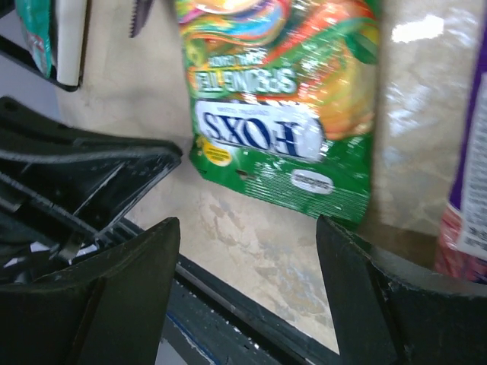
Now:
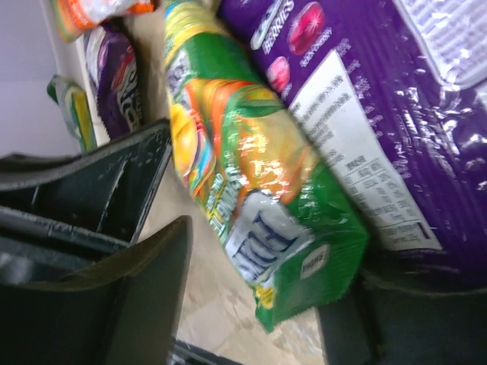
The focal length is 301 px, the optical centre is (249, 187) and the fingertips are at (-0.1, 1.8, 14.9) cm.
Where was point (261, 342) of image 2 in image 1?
[237, 261]
